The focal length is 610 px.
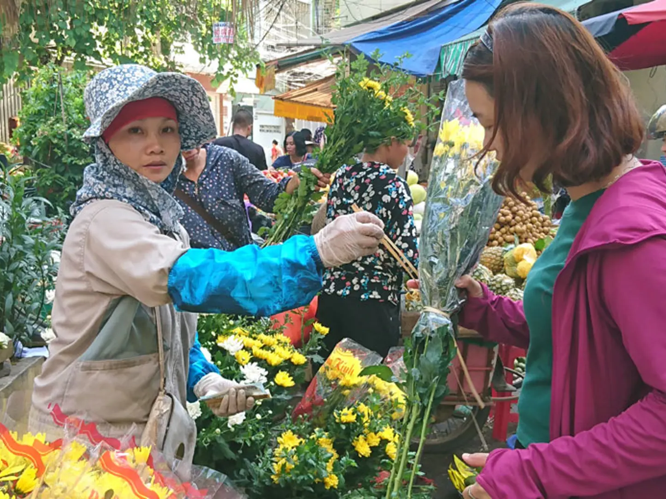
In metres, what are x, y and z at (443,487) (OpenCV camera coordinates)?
(0.63, 1.36, 3.47)

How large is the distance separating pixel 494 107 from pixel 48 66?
554cm

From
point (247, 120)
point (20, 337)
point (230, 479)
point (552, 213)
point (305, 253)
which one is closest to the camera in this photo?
point (305, 253)

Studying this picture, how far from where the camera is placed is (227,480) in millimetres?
1332

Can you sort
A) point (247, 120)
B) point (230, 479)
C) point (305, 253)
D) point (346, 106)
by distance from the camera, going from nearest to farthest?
point (305, 253), point (230, 479), point (346, 106), point (247, 120)

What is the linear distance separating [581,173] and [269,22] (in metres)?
12.2

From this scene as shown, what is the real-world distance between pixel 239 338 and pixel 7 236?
136 centimetres

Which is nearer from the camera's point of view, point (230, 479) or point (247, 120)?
point (230, 479)

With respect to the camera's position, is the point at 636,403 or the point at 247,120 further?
the point at 247,120

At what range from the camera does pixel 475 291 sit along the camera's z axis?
172 centimetres

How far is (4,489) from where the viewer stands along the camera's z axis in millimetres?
920

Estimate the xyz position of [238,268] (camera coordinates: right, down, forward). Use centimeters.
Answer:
(-22, 4, 140)

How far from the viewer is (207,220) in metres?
3.73

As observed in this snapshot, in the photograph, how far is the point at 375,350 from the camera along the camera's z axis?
3.44 m

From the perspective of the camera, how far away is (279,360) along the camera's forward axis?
257 cm

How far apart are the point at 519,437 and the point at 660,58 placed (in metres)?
5.19

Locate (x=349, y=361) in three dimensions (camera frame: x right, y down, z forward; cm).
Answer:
(7, 45, 247)

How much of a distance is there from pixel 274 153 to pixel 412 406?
1433cm

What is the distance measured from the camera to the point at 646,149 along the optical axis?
688cm

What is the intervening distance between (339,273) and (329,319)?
0.88 ft

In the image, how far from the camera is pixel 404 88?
9.62 feet

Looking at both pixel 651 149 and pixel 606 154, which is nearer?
pixel 606 154

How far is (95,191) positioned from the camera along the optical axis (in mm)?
1568
